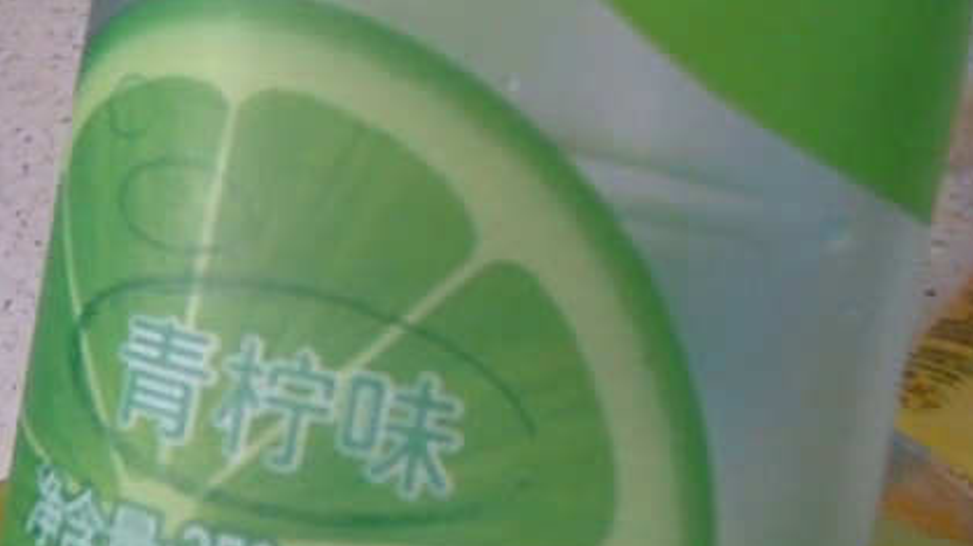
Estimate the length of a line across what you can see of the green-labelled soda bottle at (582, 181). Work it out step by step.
Actual span ≈ 5.2 cm
Opposite edges: (78, 79), (922, 250)
Span in the image = √((922 − 78)² + (250 − 79)²) = 861 px
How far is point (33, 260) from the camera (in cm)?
34.8
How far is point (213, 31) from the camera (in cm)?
5.3
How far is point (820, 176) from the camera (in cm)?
4.9
